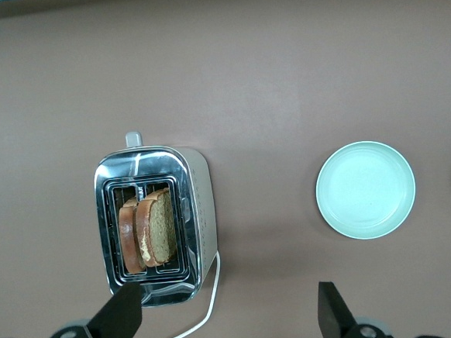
Which half of the picture (right or left) would you mask so that the toaster disappears?

Left

To centre the toaster, which direction would be productive to pan, right or left?

Left

